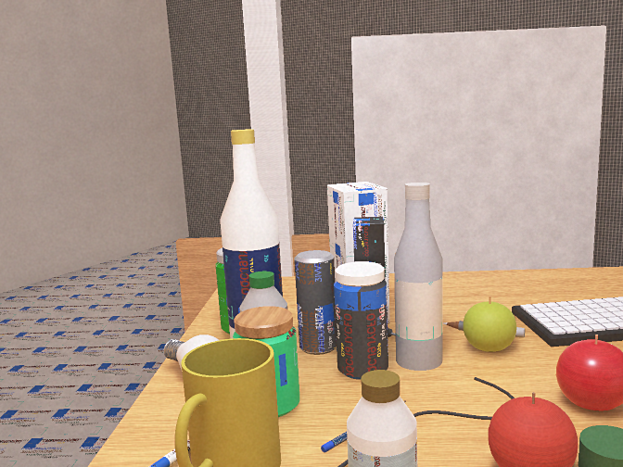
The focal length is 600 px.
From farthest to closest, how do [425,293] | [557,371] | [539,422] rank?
[425,293] → [557,371] → [539,422]

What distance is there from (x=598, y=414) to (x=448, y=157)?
4.834ft

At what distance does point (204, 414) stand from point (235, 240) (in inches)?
11.43

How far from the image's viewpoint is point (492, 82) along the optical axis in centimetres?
194.3

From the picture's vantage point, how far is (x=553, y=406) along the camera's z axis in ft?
1.68

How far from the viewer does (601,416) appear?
612 millimetres

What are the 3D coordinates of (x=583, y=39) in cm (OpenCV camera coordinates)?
(88.1, -62.9, 189.2)

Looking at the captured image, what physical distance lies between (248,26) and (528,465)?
170.8 cm

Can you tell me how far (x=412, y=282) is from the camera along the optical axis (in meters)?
0.72

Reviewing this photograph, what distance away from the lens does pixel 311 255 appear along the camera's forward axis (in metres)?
0.79

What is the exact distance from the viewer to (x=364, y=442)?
44.8 cm

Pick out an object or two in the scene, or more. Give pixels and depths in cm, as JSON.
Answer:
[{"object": "can", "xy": [315, 301], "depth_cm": 78.3}, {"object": "bottle", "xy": [381, 425], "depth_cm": 44.6}, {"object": "cylinder", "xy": [610, 448], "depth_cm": 51.1}]

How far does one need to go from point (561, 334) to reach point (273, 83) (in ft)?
4.59

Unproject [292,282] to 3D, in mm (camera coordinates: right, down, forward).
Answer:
(-36, 92, 1130)

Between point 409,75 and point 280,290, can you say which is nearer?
point 280,290

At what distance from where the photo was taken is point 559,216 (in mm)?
2026

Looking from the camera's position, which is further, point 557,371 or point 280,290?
point 280,290

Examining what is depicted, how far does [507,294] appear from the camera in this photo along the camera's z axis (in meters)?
1.00
